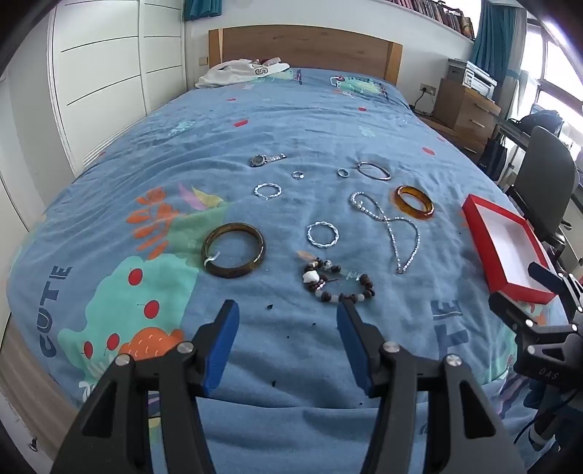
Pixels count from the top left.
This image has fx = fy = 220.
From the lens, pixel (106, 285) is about 21.1 cm away.
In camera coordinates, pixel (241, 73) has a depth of 109.3 cm.
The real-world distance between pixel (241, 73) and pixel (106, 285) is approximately 144.4 cm.
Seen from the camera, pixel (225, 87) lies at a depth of 101.4 cm.
